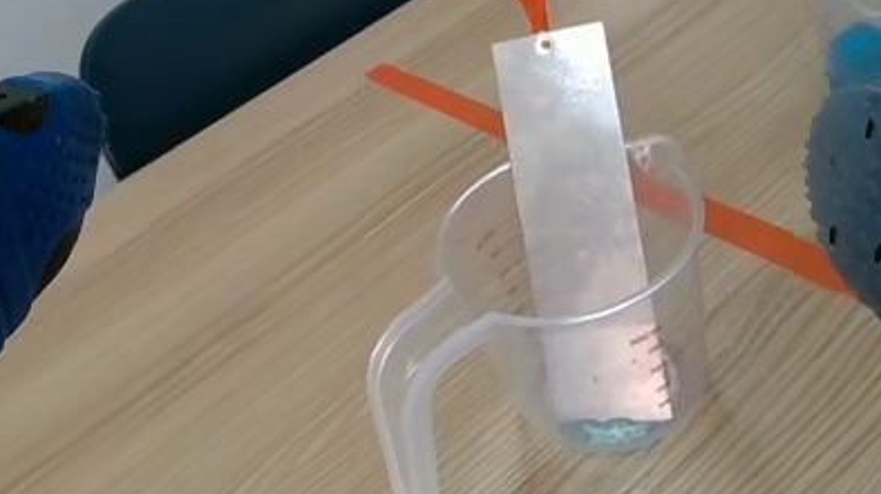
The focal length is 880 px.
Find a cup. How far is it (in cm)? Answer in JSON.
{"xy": [611, 378], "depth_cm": 28.4}
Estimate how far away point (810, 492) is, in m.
0.29
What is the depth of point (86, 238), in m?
0.58
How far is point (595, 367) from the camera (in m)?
0.28
